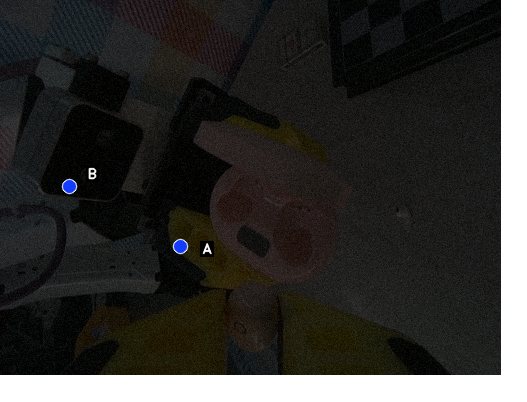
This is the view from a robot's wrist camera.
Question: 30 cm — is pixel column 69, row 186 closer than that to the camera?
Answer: Yep

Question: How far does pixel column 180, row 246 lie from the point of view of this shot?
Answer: 15.1 cm

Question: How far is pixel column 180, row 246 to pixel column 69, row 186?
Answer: 5.5 cm

